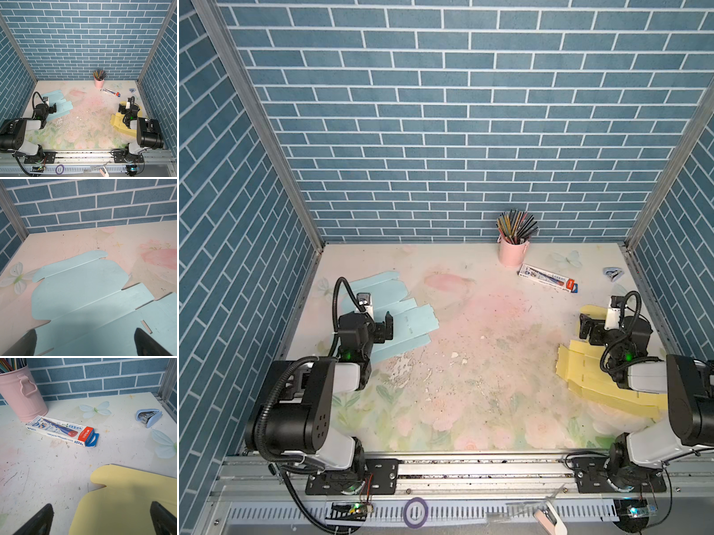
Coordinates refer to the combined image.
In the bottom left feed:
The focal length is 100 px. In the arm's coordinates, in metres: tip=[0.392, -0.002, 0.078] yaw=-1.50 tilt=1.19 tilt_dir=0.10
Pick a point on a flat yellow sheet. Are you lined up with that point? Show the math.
Flat yellow sheet: at (132, 495)
Where the gripper would land if it went straight down: (102, 520)
Gap right in the image ≈ 0.049 m
Gap up in the image ≈ 0.030 m
Image right, in the arm's axes = (cos(yaw), sin(yaw)) = (cos(-1.50), sin(-1.50)) = (0.071, -0.997)
Image up, in the arm's axes = (-sin(yaw), cos(yaw)) = (0.997, 0.071)
Move = gap right × image right + gap up × image up = 0.049 × (0.071, -0.997) + 0.030 × (0.997, 0.071) = (0.033, -0.047) m
Goal = tip + move = (0.392, -0.002) + (0.033, -0.047) = (0.425, -0.049) m
Length of the move = √(0.033² + (-0.047)²) = 0.057 m
Lined up (within 0.02 m)? 0.057 ≥ 0.02, so no
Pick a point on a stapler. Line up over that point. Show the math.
Stapler: at (148, 416)
Where the gripper would land if it went straight down: (102, 520)
Gap right in the image ≈ 0.124 m
Gap up in the image ≈ 0.203 m
Image right, in the arm's axes = (cos(yaw), sin(yaw)) = (cos(-1.50), sin(-1.50)) = (0.071, -0.997)
Image up, in the arm's axes = (-sin(yaw), cos(yaw)) = (0.997, 0.071)
Move = gap right × image right + gap up × image up = 0.124 × (0.071, -0.997) + 0.203 × (0.997, 0.071) = (0.211, -0.109) m
Goal = tip + move = (0.392, -0.002) + (0.211, -0.109) = (0.603, -0.111) m
Length of the move = √(0.211² + (-0.109)²) = 0.237 m
Already lined up (within 0.02 m)? 0.237 ≥ 0.02, so no
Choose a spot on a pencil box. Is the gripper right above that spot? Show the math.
Pencil box: at (60, 429)
Where the gripper would land if it went straight down: (102, 520)
Gap right in the image ≈ -0.101 m
Gap up in the image ≈ 0.180 m
Image right, in the arm's axes = (cos(yaw), sin(yaw)) = (cos(-1.50), sin(-1.50)) = (0.071, -0.997)
Image up, in the arm's axes = (-sin(yaw), cos(yaw)) = (0.997, 0.071)
Move = gap right × image right + gap up × image up = -0.101 × (0.071, -0.997) + 0.180 × (0.997, 0.071) = (0.172, 0.113) m
Goal = tip + move = (0.392, -0.002) + (0.172, 0.113) = (0.564, 0.111) m
Length of the move = √(0.172² + 0.113²) = 0.206 m
Lined up (within 0.02 m)? 0.206 ≥ 0.02, so no
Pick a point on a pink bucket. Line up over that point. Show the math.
Pink bucket: at (22, 396)
Where the gripper would land if it went straight down: (102, 520)
Gap right in the image ≈ -0.199 m
Gap up in the image ≈ 0.247 m
Image right, in the arm's axes = (cos(yaw), sin(yaw)) = (cos(-1.50), sin(-1.50)) = (0.071, -0.997)
Image up, in the arm's axes = (-sin(yaw), cos(yaw)) = (0.997, 0.071)
Move = gap right × image right + gap up × image up = -0.199 × (0.071, -0.997) + 0.247 × (0.997, 0.071) = (0.232, 0.216) m
Goal = tip + move = (0.392, -0.002) + (0.232, 0.216) = (0.624, 0.214) m
Length of the move = √(0.232² + 0.216²) = 0.317 m
Already lined up (within 0.02 m)? 0.317 ≥ 0.02, so no
